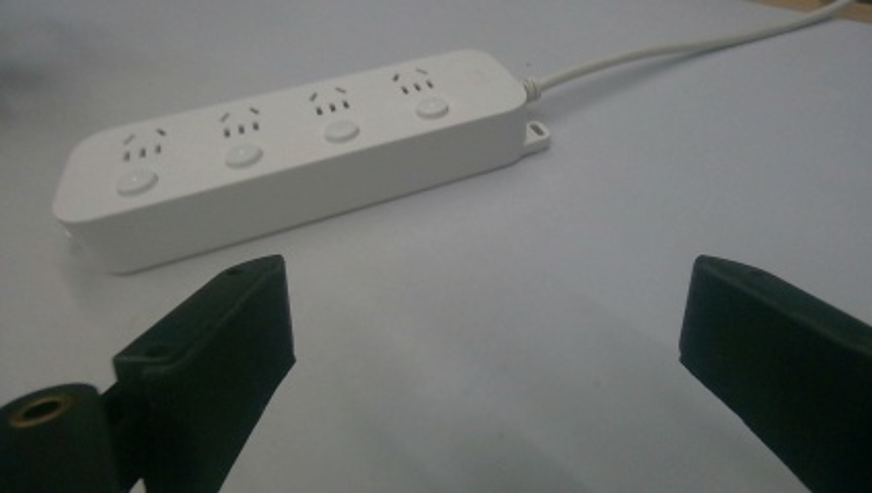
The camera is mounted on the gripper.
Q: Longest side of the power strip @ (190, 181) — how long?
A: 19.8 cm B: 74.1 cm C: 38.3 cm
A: A
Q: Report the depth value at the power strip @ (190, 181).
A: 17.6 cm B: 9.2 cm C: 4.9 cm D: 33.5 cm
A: A
